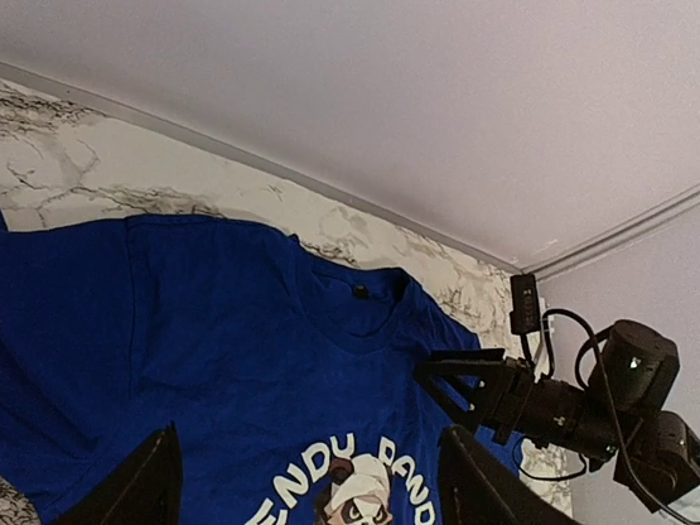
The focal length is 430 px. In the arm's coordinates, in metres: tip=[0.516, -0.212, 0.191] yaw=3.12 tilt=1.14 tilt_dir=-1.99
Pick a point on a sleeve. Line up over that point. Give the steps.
Sleeve: at (20, 374)
Where the gripper would land: (113, 448)
Error right in the picture: about -0.062 m
Error up in the picture: about 0.031 m
Picture right, in the arm's axes = (cos(yaw), sin(yaw)) = (cos(3.12), sin(3.12)) = (-1.000, 0.022)
Picture up, in the arm's axes = (-sin(yaw), cos(yaw)) = (-0.022, -1.000)
Move = error right * picture right + error up * picture up = -0.062 * (-1.000, 0.022) + 0.031 * (-0.022, -1.000) = (0.061, -0.032) m
Target = tip + move = (0.516, -0.212) + (0.061, -0.032) = (0.577, -0.244) m
Length of the move = sqrt(0.061^2 + (-0.032)^2) = 0.069 m
Lined up before the move (within 0.02 m)? 0.069 >= 0.02, so no
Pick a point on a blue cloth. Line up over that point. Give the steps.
Blue cloth: at (76, 338)
Where the gripper would land: (113, 448)
Error right in the picture: about -0.033 m
Error up in the picture: about 0.058 m
Picture right, in the arm's axes = (cos(yaw), sin(yaw)) = (cos(3.12), sin(3.12)) = (-1.000, 0.022)
Picture up, in the arm's axes = (-sin(yaw), cos(yaw)) = (-0.022, -1.000)
Move = error right * picture right + error up * picture up = -0.033 * (-1.000, 0.022) + 0.058 * (-0.022, -1.000) = (0.032, -0.059) m
Target = tip + move = (0.516, -0.212) + (0.032, -0.059) = (0.548, -0.271) m
Length of the move = sqrt(0.032^2 + (-0.059)^2) = 0.067 m
Lined up before the move (within 0.02 m)? 0.067 >= 0.02, so no
